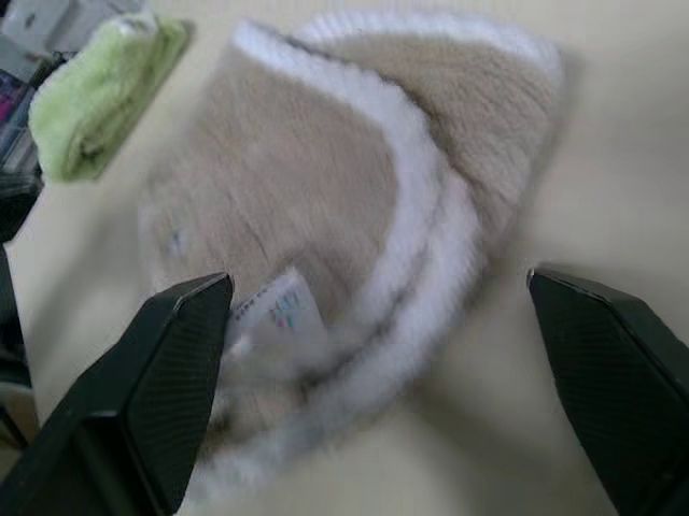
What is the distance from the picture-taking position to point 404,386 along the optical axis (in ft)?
0.320

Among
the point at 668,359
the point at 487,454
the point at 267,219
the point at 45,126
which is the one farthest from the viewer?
the point at 45,126

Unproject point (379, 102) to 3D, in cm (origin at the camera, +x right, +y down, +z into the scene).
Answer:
(1.1, -4.1, 11.2)

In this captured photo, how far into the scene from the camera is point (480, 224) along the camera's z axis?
0.317 ft

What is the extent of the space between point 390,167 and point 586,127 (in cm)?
4.5

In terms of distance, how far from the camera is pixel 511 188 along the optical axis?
0.317ft

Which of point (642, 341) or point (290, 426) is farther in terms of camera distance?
point (290, 426)

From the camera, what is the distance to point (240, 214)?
0.467ft

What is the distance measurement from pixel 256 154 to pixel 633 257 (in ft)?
0.380

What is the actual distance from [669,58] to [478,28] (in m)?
0.044

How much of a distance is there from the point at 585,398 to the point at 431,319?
0.110 feet

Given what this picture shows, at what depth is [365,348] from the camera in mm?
100

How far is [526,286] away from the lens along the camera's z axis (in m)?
0.092

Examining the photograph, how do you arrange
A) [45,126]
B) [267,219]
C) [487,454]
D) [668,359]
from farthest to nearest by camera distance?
[45,126]
[267,219]
[487,454]
[668,359]

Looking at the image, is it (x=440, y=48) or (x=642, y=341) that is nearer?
(x=642, y=341)

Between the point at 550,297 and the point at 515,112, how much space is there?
45 millimetres

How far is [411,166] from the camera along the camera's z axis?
0.334 feet

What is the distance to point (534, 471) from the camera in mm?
81

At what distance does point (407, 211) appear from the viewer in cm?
9.9

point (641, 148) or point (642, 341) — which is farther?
point (641, 148)

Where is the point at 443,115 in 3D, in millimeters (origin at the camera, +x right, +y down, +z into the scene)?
(25, -35, 103)

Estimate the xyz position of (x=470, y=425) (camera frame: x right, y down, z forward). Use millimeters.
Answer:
(28, 36, 90)

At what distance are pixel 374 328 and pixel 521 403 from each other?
0.035 metres
